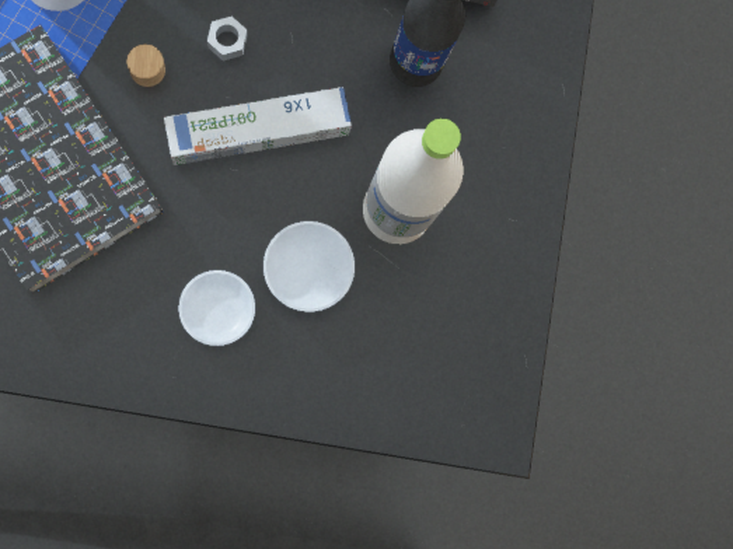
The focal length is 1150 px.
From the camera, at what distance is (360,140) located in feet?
4.093

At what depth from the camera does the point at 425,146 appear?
94.9 cm

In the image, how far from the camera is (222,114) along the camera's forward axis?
119.8 cm

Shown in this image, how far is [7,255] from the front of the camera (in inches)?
45.73

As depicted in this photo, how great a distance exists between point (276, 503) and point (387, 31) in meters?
0.863

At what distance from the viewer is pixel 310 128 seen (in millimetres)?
1205

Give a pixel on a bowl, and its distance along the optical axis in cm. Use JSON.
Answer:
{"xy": [216, 307], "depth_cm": 120.2}

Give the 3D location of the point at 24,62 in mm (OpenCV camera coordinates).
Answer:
(-355, -221, 1192)

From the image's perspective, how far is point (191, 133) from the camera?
1192mm

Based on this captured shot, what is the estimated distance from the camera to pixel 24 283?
45.64 inches

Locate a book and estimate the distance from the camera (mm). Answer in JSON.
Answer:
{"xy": [35, 158], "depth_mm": 1178}

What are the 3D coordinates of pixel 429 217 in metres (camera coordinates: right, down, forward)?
(0.061, -0.055, 1.104)

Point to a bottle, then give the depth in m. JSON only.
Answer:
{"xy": [414, 182], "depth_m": 1.021}

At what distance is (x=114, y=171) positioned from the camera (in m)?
1.184
